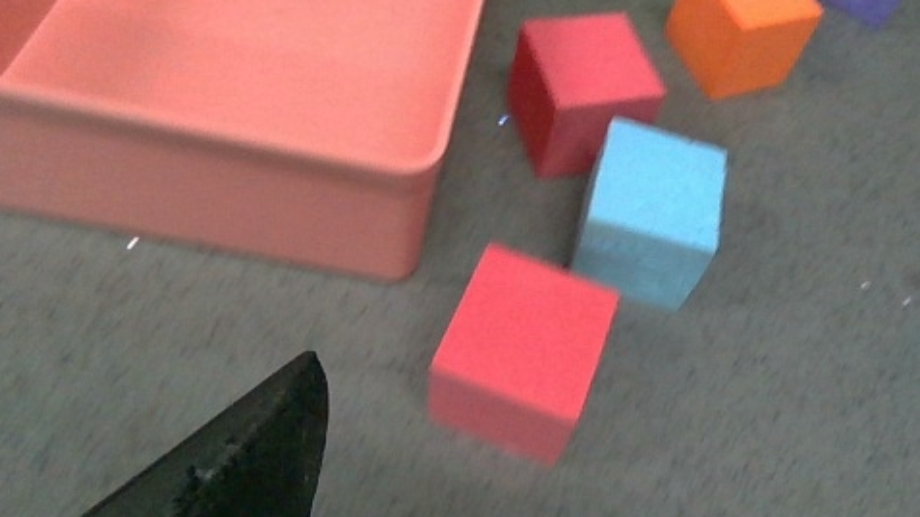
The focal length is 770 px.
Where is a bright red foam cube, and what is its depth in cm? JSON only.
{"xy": [519, 353], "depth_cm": 29.6}
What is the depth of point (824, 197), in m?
0.458
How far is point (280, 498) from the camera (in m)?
0.087
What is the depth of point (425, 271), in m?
0.373
